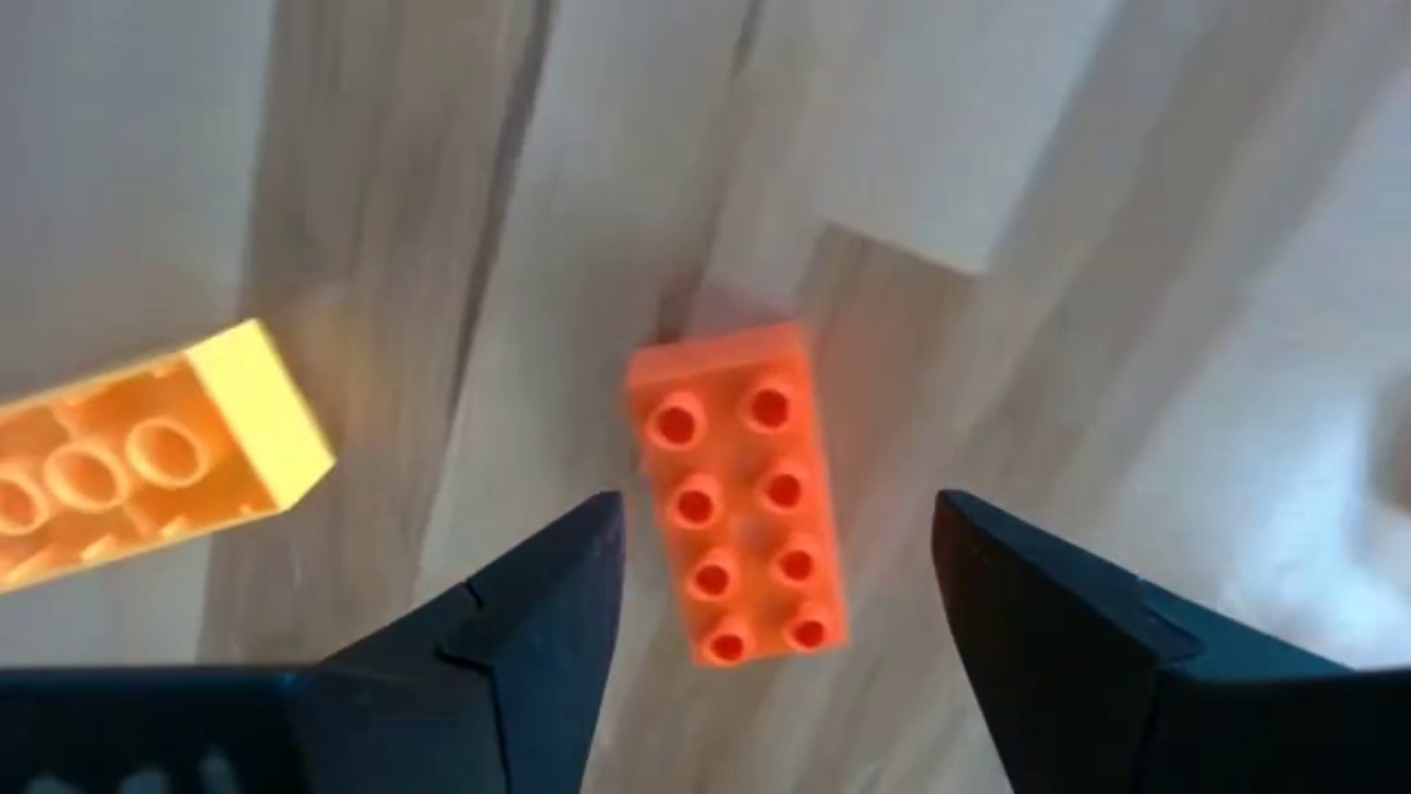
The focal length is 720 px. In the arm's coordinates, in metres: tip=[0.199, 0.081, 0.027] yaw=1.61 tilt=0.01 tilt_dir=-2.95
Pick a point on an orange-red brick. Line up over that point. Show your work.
Orange-red brick: pixel (739, 497)
Going straight down, the gripper lands at: (783, 493)
Error right in the picture ≈ -0.007 m
Error up in the picture ≈ -0.002 m
Picture right, in the arm's axes = (cos(yaw), sin(yaw)) = (cos(1.61), sin(1.61)) = (-0.039, 0.999)
Picture up, in the arm's axes = (-sin(yaw), cos(yaw)) = (-0.999, -0.039)
Move = error right × picture right + error up × picture up = -0.007 × (-0.039, 0.999) + (-0.002) × (-0.999, -0.039) = (0.002, -0.007) m
New position = tip + move = (0.199, 0.081) + (0.002, -0.007) = (0.201, 0.074) m
Length of the move = √(0.002² + (-0.007)²) = 0.007 m
Already lined up (within 0.02 m)? 0.007 < 0.02, so yes
